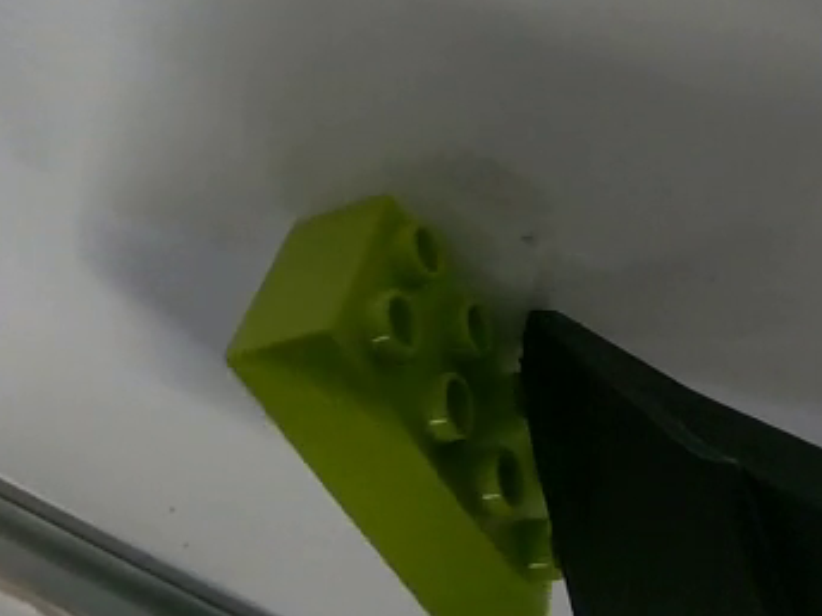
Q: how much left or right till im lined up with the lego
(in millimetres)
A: 17 millimetres to the right
